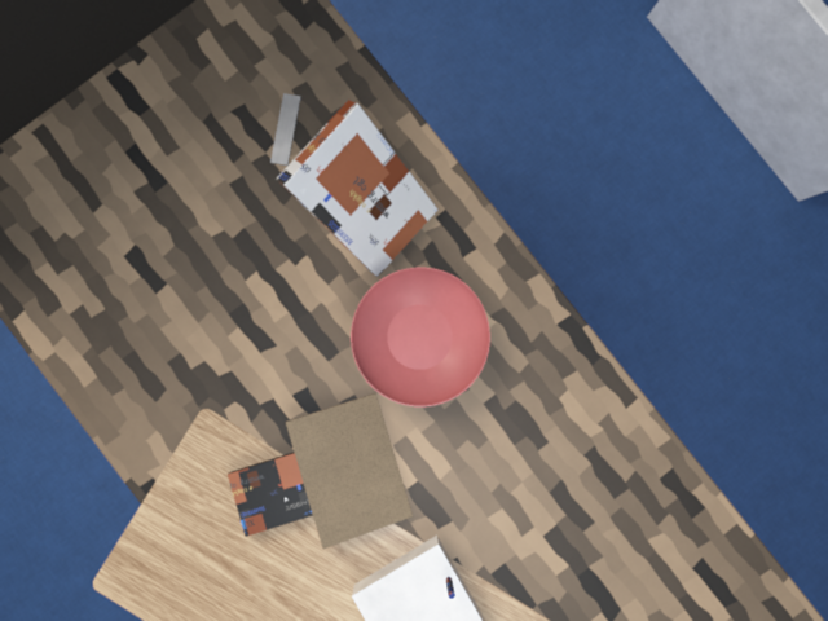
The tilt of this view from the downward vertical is 3 deg.
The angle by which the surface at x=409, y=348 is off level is 0 deg.
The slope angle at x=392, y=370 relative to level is 33 deg.
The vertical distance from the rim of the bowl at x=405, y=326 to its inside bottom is 4.1 centimeters.
